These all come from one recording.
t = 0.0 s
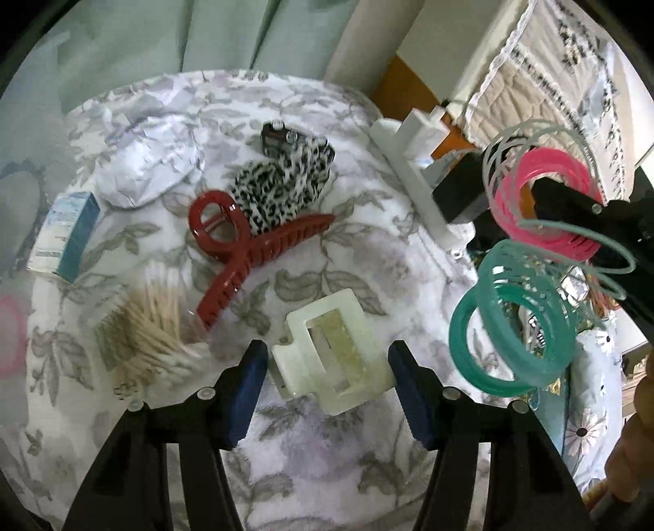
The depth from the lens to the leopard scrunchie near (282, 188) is 148 mm.
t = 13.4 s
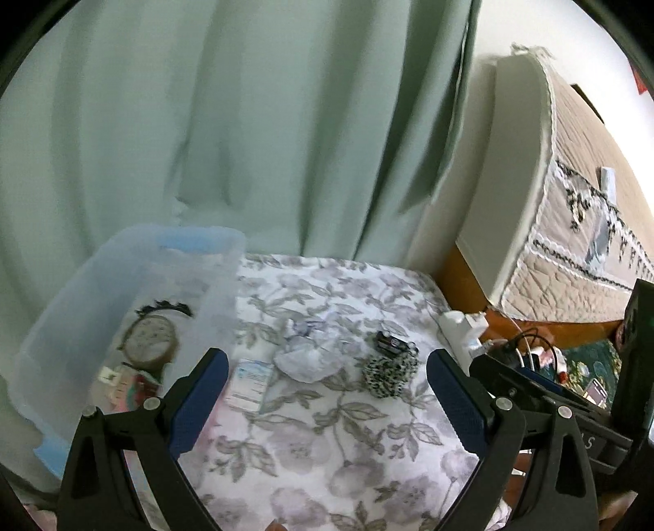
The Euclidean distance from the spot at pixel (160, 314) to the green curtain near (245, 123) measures 327 mm.
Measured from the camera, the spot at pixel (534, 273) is 329 mm away.
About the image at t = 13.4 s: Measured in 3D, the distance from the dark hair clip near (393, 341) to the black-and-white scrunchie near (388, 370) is 55 mm.
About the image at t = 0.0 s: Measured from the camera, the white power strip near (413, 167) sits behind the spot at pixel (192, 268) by 87 mm.
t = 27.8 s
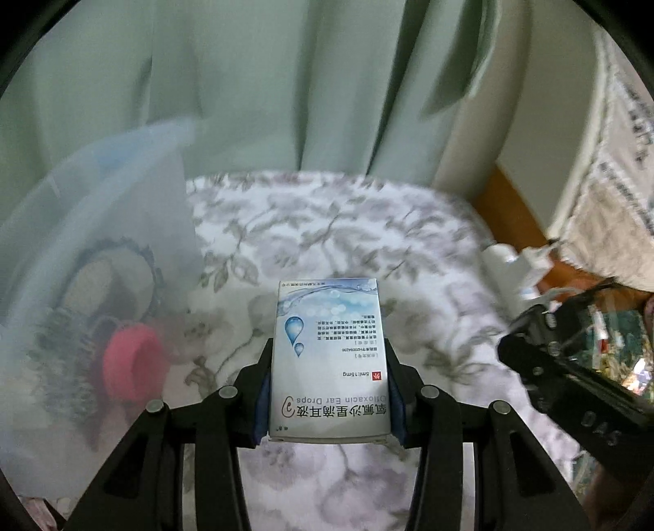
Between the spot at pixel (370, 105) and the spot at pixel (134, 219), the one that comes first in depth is the spot at pixel (134, 219).
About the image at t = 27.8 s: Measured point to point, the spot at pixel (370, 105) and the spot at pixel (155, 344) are 376 mm apart.
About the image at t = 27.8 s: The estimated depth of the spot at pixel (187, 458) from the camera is 139 mm.
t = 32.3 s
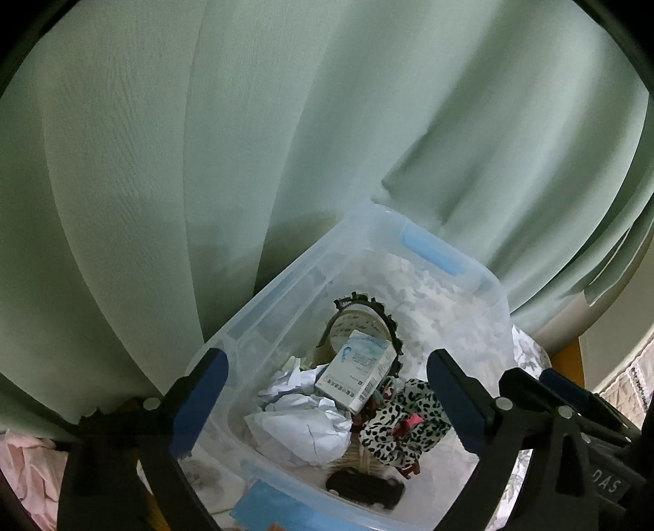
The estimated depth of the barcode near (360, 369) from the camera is 214 mm.
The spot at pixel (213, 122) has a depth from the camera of 166 mm.
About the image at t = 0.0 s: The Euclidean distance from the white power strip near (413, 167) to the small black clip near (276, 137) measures 146 mm.
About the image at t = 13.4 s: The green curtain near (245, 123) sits 334 mm from the camera.
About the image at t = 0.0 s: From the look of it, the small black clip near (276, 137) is 198 mm from the camera.
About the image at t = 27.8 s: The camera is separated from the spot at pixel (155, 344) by 168 mm.
